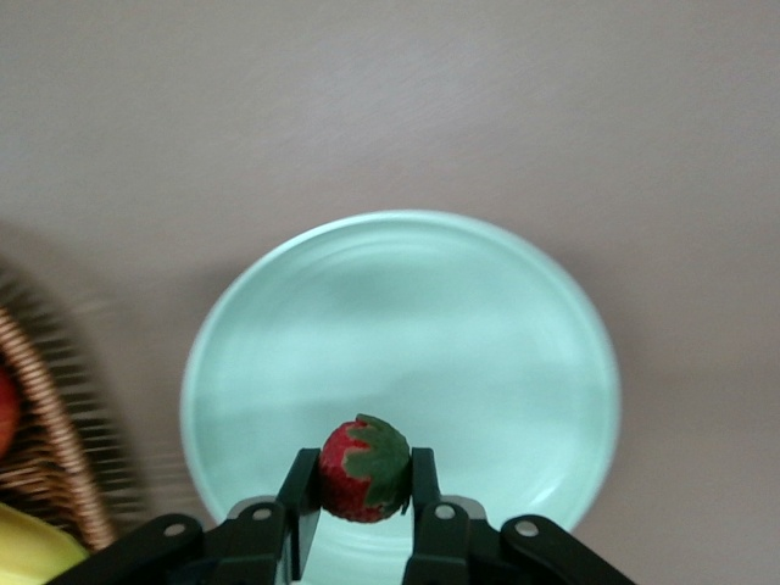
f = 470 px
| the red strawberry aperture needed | 2.8 centimetres |
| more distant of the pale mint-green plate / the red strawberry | the pale mint-green plate |
